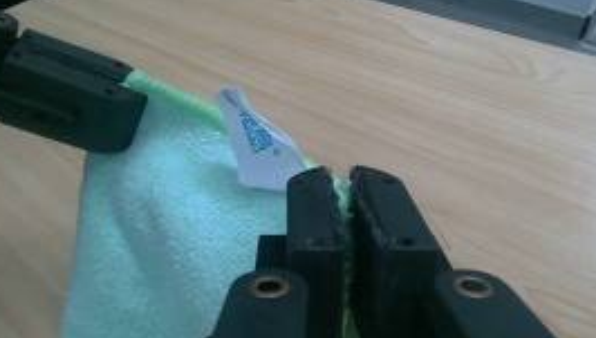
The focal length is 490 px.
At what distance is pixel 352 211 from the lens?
0.096 m

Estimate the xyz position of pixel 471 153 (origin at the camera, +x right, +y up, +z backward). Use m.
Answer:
(0.101, 0.009, -0.282)

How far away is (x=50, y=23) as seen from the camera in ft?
1.476

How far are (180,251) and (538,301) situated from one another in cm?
17.1

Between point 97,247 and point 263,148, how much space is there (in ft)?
0.180

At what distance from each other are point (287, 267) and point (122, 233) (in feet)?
0.223

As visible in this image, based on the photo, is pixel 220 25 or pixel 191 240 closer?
pixel 191 240

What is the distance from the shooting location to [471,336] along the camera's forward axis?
60 millimetres

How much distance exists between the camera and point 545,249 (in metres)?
0.229

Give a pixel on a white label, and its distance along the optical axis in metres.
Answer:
[258, 142], 0.112 metres

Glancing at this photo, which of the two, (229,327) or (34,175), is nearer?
(229,327)

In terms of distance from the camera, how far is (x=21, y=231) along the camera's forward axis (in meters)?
0.262

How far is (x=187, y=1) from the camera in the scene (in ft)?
1.526

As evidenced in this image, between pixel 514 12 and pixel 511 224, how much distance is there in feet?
4.916

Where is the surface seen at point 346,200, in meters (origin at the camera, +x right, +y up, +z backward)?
(0.010, -0.006, -0.097)

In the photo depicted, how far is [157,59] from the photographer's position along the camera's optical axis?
0.388m

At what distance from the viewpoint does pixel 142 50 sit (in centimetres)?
40.0

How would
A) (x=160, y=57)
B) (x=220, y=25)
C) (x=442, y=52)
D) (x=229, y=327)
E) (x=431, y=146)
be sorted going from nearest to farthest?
1. (x=229, y=327)
2. (x=431, y=146)
3. (x=442, y=52)
4. (x=160, y=57)
5. (x=220, y=25)
